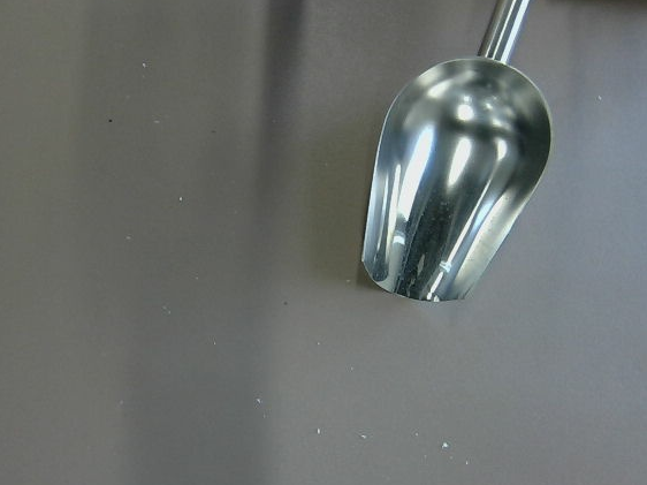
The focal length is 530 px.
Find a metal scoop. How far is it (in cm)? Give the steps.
Pixel: (465, 139)
Opposite edges: (389, 110), (548, 150)
Apparent span = sqrt((548 - 389)^2 + (150 - 110)^2) = 164 px
True span ≈ 9.3 cm
Distance from the camera = focal length * true span / apparent span = 530 * 9.3 / 164 = 30.1 cm
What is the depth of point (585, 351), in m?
0.340
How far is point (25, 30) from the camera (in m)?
0.358
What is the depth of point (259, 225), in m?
0.348
